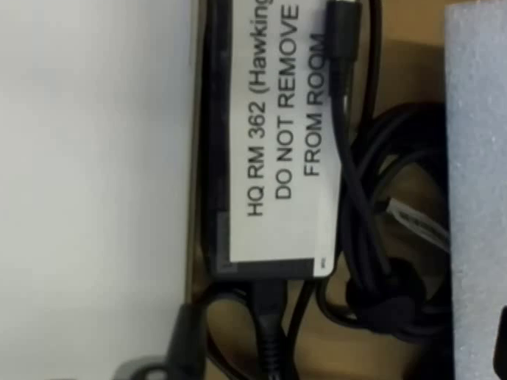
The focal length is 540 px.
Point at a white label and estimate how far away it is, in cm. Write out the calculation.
Position in the image: (282, 140)
Edges: (229, 136), (333, 136)
Span in pixels = 333 − 229 = 104 px
True span ≈ 3.6 cm
Depth = focal length × true span ÷ span in pixels = 540 × 3.6 ÷ 104 = 18.7 cm
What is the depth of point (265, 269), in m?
0.201
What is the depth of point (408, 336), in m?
0.212
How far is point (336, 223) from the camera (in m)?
0.200
